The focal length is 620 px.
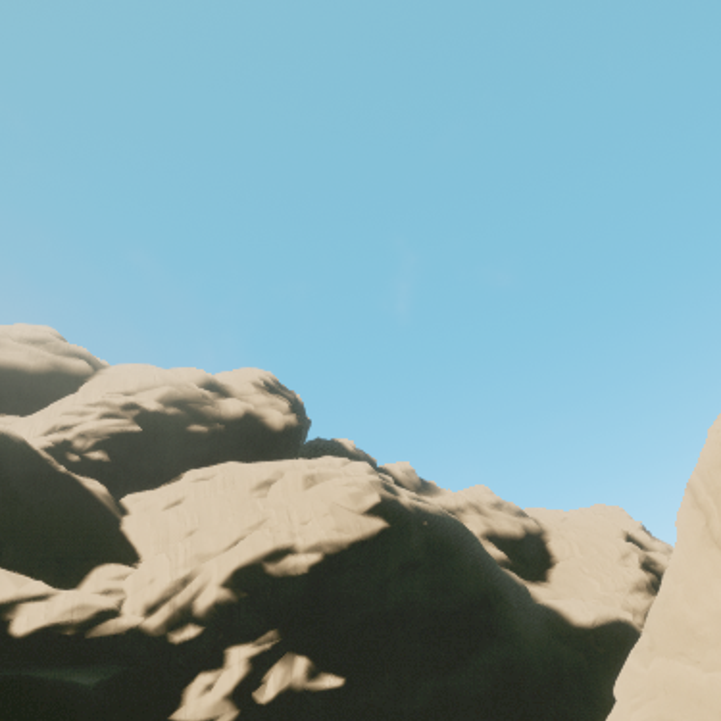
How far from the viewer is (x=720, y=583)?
2191cm

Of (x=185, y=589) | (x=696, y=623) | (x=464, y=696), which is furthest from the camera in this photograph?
(x=464, y=696)

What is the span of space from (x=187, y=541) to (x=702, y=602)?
1527 inches

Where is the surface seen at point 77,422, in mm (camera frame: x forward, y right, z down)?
(64818, -26845, 6627)

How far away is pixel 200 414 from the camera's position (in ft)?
239

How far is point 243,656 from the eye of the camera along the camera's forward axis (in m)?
42.2

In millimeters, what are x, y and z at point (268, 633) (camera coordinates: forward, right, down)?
(43223, -6471, 19617)

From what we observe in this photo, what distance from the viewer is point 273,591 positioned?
4539cm

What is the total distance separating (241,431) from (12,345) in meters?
30.1

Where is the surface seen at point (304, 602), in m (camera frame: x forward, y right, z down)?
(45.45, -4.10, 18.38)

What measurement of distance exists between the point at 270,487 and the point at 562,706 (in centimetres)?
3473

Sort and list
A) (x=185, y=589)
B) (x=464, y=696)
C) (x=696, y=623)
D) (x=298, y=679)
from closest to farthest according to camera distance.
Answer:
1. (x=696, y=623)
2. (x=298, y=679)
3. (x=185, y=589)
4. (x=464, y=696)

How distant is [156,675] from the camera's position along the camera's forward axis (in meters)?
42.1

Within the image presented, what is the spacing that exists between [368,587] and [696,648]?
31.4 meters

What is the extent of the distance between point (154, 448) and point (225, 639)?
2768 cm

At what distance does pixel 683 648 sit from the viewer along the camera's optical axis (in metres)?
21.7

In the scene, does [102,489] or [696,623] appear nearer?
[696,623]

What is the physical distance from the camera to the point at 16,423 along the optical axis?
2670 inches

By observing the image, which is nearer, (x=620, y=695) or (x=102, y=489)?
(x=620, y=695)

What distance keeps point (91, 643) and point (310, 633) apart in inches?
553

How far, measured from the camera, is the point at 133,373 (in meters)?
77.3

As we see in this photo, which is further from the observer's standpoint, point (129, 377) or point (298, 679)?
point (129, 377)

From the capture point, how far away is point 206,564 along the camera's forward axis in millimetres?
46482
